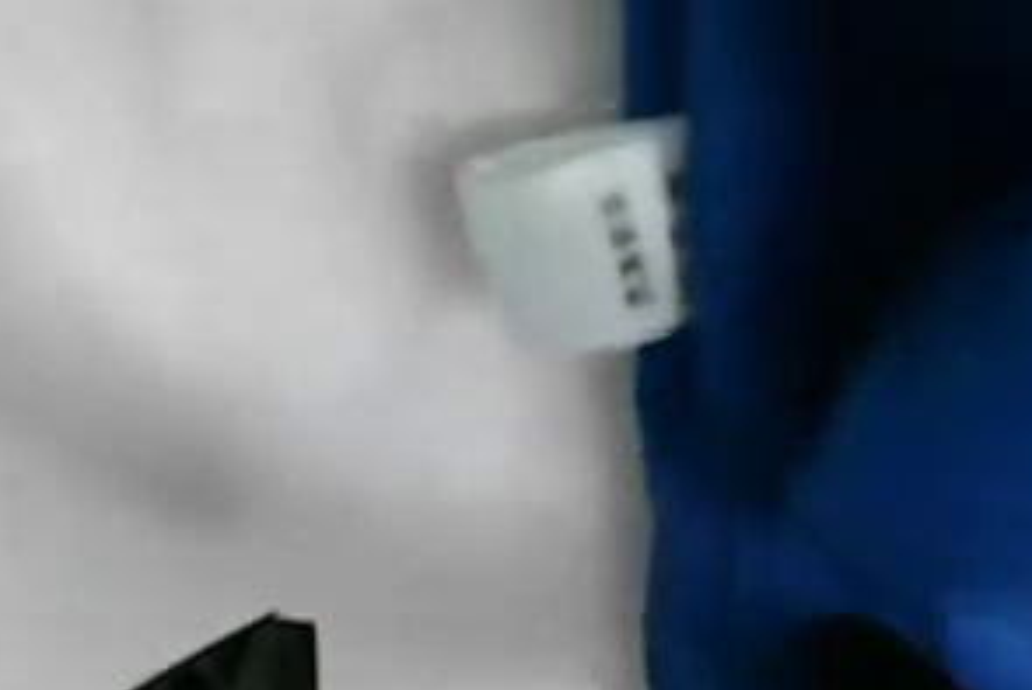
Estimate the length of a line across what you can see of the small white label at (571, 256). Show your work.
True size: about 1.9 cm
Edges: (569, 132), (573, 353)
Apparent size = sqrt((573 - 569)^2 + (353 - 132)^2) = 221 px
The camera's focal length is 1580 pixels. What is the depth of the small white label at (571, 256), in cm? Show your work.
Distance from the camera = focal length * true size / apparent size = 1580 * 1.9 / 221 = 13.6 cm
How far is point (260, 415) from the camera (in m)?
0.145
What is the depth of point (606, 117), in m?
0.122
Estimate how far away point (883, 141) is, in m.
0.116
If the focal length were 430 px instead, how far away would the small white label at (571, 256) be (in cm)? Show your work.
Distance from the camera = focal length * true size / apparent size = 430 * 1.9 / 221 = 3.7 cm
